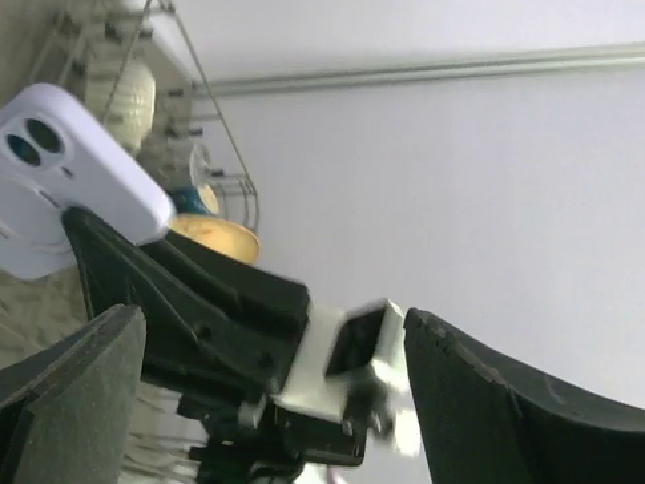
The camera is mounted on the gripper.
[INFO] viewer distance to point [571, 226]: 88.7 cm
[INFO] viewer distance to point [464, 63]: 98.7 cm
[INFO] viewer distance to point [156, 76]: 88.1 cm
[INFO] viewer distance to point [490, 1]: 83.9 cm
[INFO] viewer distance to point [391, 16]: 87.8 cm
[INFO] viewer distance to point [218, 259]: 26.2 cm
